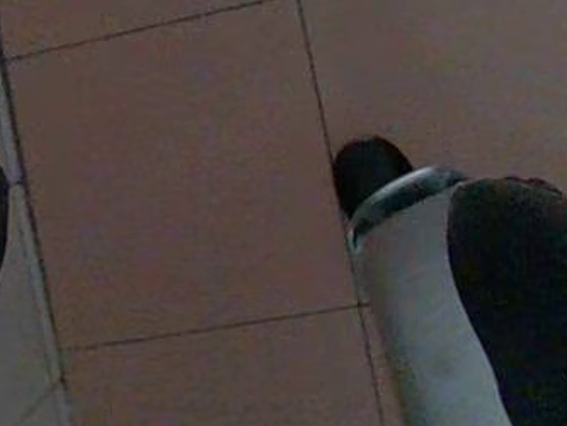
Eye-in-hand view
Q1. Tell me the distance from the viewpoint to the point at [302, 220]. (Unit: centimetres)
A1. 66.3 cm

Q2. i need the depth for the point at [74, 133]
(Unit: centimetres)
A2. 66.4 cm

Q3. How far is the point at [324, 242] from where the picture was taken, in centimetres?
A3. 66.5 cm

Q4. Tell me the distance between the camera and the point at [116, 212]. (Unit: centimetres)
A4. 67.0 cm

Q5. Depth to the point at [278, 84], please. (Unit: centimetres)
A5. 65.1 cm

